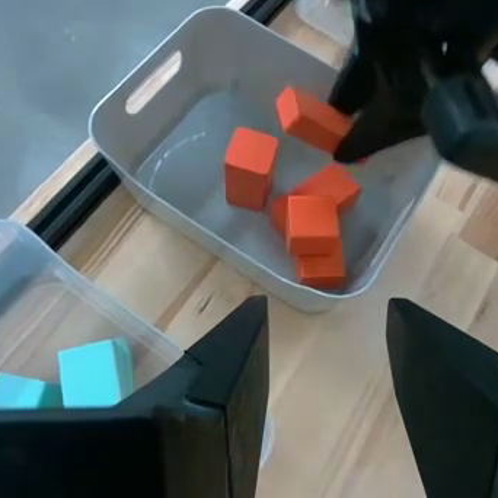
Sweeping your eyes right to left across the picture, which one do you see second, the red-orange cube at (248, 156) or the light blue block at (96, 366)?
the light blue block

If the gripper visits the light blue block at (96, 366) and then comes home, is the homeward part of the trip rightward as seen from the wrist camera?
yes

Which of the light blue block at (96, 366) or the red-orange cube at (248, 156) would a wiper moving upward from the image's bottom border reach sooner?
the light blue block

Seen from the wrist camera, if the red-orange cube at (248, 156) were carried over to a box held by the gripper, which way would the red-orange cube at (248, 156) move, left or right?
right

